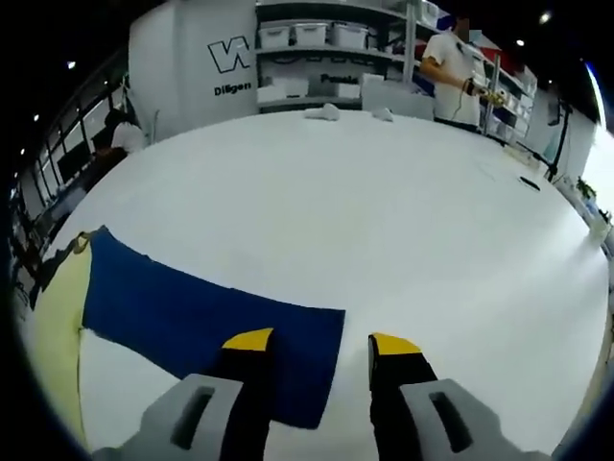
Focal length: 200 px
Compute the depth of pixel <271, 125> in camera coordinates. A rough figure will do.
0.58m.
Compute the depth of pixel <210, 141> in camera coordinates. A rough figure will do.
0.50m.
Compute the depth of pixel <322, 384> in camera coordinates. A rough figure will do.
0.11m.
